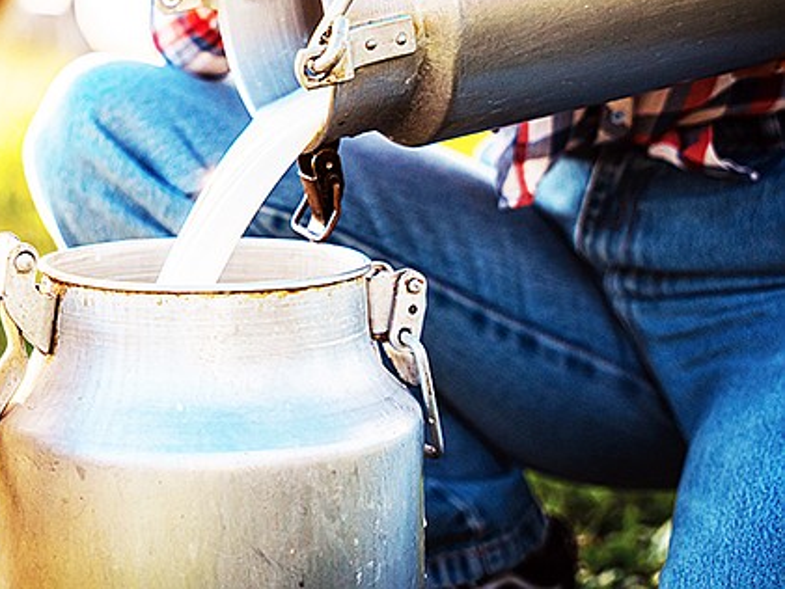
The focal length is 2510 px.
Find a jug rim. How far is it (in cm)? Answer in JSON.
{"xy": [151, 256], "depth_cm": 135.6}
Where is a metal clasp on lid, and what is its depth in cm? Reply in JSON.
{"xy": [405, 338], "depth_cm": 127.2}
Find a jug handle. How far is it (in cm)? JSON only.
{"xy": [342, 0], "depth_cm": 122.9}
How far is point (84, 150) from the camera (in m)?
1.550
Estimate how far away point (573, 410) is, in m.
1.539
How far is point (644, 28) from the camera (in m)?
1.321
